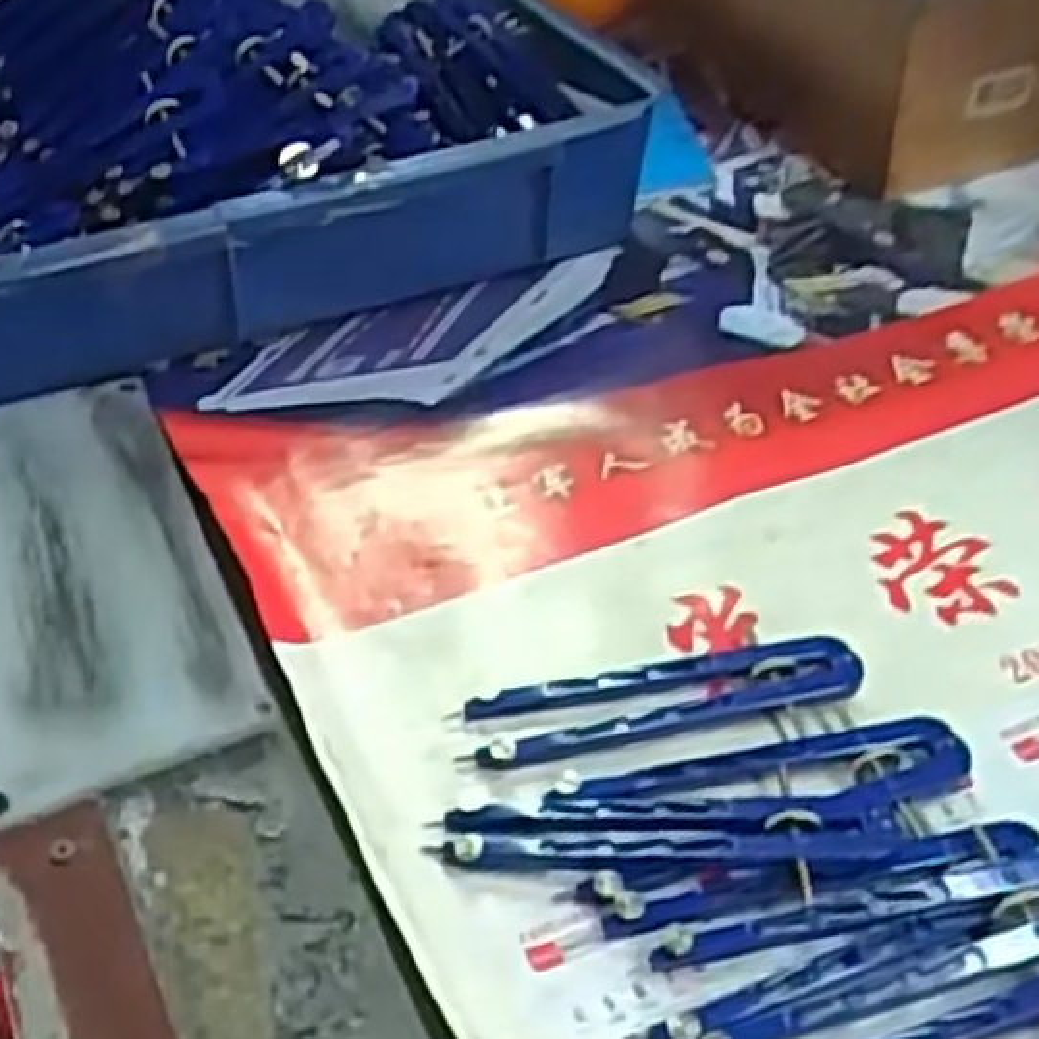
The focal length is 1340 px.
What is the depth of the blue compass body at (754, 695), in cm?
41.1
